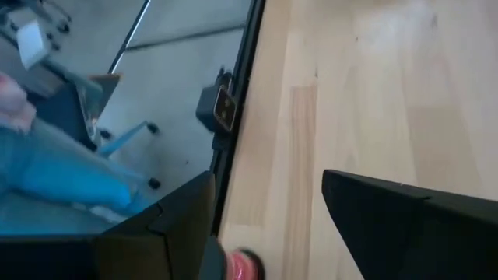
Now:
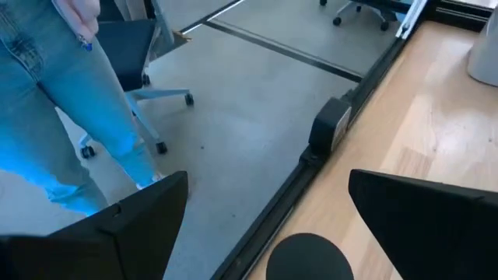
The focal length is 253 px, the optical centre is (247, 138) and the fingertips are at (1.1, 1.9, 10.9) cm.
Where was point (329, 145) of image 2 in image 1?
[223, 128]
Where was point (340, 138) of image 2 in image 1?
[237, 112]
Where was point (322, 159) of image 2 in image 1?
[229, 139]
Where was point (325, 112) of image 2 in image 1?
[203, 102]
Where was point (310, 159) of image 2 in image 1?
[220, 145]
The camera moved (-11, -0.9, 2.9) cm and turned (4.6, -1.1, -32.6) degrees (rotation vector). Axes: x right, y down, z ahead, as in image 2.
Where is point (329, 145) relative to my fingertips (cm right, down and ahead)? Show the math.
Match in image 1: (223, 128)
Lens distortion: small
Corrected for the turn = (223, 128) rotated by (-4.6, 1.1, 32.6) degrees = (231, 137)
Parallax in x = 231 - 329 = -98 px
Pixels from centre = 231 - 247 = -16 px
Depth = (focal length * move right - pixels from centre * move ahead) / parallax = (253 * (-11) - (-16) * 2.9) / (-98) = (-2783 - (-46.4)) / (-98) = -2736.6 / (-98) = 27.9 cm
Right of the camera = (x - centre x) * depth / focal length = (329 - 247) * 27.9 / 253 = 9.0 cm
Down from the camera = (y - centre y) * depth / focal length = (145 - 138) * 27.9 / 253 = 0.8 cm
Offset = (right, down, depth) - fingertips = (9.0, 0.8, 27.9) - (1.1, 1.9, 10.9) = (7.9, -1.1, 17.0) cm
Between the fingers? no
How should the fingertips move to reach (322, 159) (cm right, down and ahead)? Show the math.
Match in image 1: (229, 139)
Lens distortion: small
Corrected for the turn = (229, 139) rotated by (-4.6, 1.1, 32.6) degrees = (230, 150)
Parallax in x = 230 - 322 = -92 px
Pixels from centre = 230 - 247 = -17 px
Depth = (focal length * move right - pixels from centre * move ahead) / parallax = (253 * (-11) - (-17) * 2.9) / (-92) = (-2783 - (-49.3)) / (-92) = -2733.7 / (-92) = 29.7 cm
Right of the camera = (x - centre x) * depth / focal length = (322 - 247) * 29.7 / 253 = 8.8 cm
Down from the camera = (y - centre y) * depth / focal length = (159 - 138) * 29.7 / 253 = 2.5 cm
Offset = (right, down, depth) - fingertips = (8.8, 2.5, 29.7) - (1.1, 1.9, 10.9) = (7.7, 0.6, 18.8) cm
Between the fingers? no
